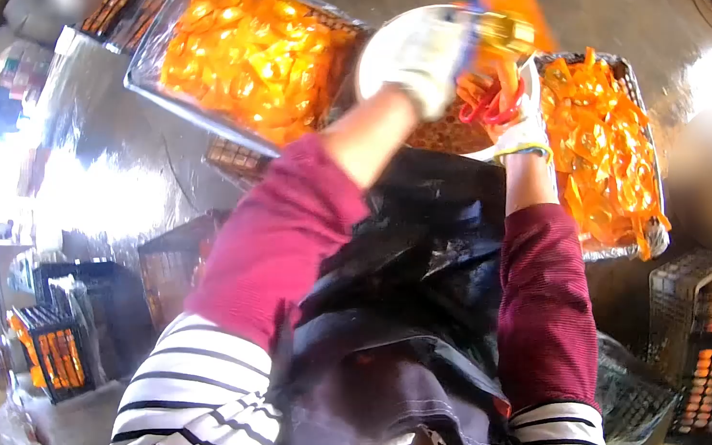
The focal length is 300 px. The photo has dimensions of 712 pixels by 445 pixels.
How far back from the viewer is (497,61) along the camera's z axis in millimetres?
325

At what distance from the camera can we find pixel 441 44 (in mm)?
239

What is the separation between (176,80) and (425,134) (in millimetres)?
587

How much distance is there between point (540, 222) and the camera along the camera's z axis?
254mm

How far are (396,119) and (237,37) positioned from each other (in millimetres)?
465

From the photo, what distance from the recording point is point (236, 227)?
0.228 m

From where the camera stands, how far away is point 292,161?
240 millimetres

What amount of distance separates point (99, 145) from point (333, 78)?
1.801 m

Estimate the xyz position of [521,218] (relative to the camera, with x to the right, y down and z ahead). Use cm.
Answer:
(17.1, -0.4, 27.3)

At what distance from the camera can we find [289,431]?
145 millimetres

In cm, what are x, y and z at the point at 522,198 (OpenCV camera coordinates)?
(18.4, -2.6, 29.1)

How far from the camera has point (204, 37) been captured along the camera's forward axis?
0.477m

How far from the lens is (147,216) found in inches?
44.67

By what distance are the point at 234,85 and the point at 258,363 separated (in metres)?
0.534

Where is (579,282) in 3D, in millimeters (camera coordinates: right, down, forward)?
(216, 59, 223)

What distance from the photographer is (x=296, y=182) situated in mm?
245
